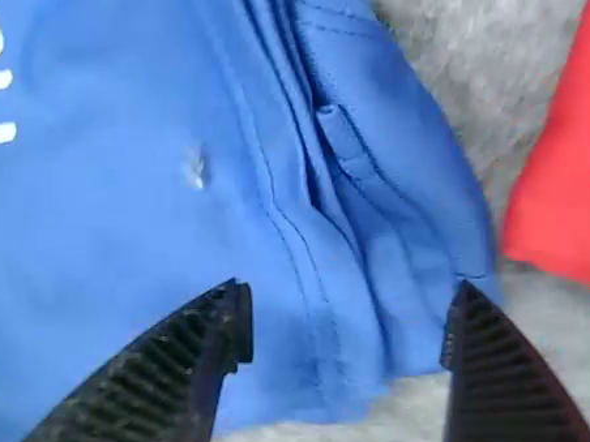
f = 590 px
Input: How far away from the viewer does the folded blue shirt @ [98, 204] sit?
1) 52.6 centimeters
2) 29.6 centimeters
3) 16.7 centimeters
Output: 3
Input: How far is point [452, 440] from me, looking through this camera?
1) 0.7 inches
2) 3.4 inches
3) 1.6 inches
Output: 2
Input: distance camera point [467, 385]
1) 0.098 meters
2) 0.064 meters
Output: 1
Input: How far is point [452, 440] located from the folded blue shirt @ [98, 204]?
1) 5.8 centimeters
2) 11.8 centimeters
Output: 2
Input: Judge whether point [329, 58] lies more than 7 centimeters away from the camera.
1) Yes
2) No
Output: 1
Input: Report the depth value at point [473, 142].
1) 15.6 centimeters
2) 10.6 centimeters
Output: 1
